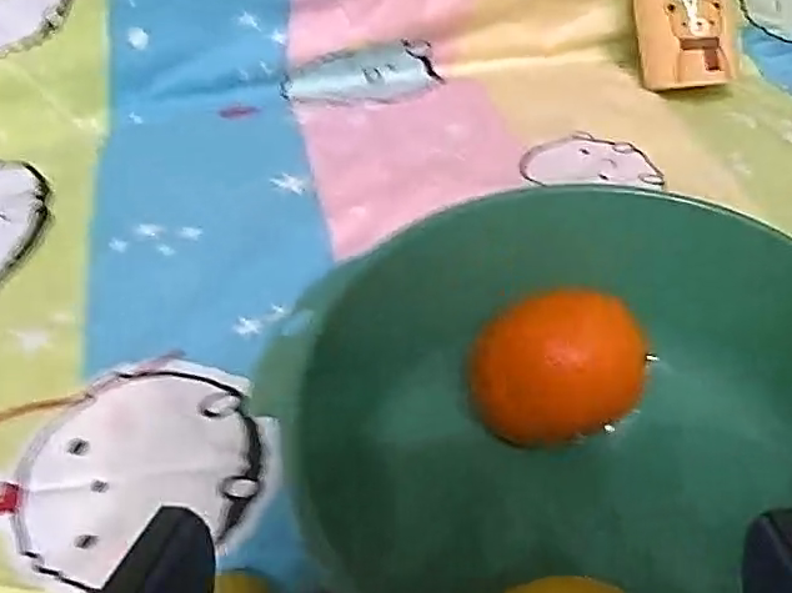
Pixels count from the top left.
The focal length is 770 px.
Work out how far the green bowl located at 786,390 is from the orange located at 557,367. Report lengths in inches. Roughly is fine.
4

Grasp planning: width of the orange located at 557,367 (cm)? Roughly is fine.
6

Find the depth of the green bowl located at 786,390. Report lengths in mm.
286

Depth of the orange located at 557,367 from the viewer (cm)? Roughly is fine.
26

